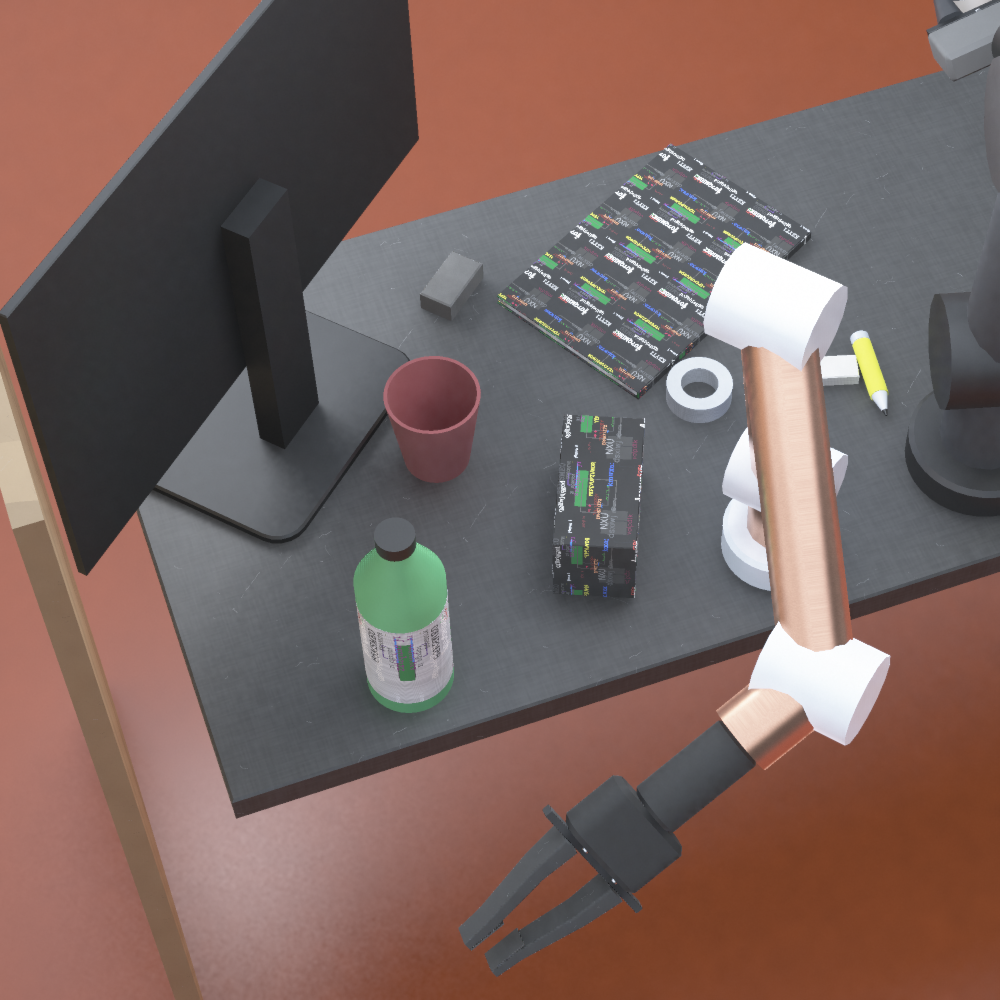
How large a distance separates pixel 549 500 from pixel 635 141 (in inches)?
45.88

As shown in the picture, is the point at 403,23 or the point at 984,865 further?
the point at 984,865

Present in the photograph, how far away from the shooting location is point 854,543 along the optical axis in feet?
6.475

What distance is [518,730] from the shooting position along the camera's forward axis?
2.593 m

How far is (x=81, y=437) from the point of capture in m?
1.752

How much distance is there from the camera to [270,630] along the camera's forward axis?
6.370 feet

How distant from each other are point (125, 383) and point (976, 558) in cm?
69.9

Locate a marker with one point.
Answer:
(870, 369)

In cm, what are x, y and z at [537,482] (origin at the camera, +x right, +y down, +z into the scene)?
(3.1, -1.5, 201.6)

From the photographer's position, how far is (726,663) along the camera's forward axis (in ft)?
8.639

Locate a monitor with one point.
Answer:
[222,287]

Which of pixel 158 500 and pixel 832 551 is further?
pixel 158 500

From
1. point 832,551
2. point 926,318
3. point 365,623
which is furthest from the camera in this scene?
point 926,318

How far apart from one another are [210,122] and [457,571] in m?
0.437

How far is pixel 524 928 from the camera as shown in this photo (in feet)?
5.587

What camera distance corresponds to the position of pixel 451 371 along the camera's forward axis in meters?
1.991

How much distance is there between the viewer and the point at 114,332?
173.4cm

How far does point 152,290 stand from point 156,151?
0.391 ft

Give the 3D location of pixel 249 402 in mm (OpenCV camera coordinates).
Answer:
(-213, -83, 2059)
